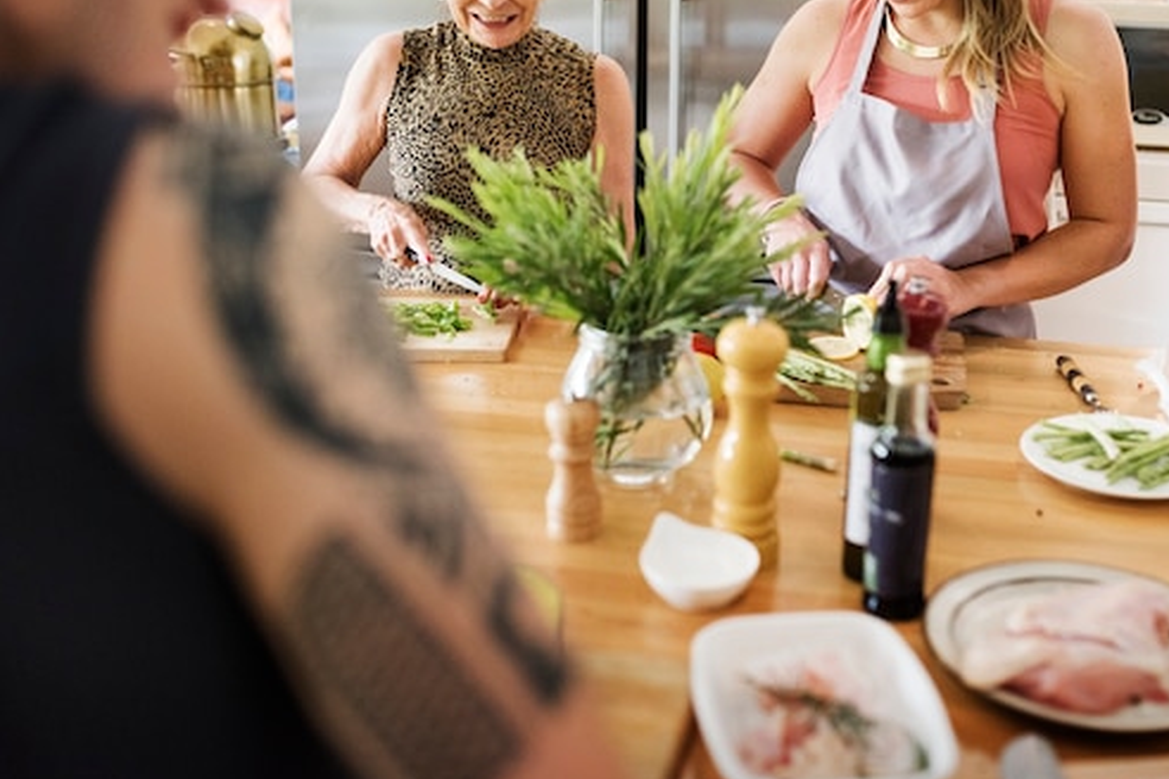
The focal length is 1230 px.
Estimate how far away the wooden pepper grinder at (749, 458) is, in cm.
115.8
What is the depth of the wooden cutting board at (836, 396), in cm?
156.3
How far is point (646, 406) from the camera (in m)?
1.268
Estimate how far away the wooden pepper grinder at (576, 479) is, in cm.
117.4
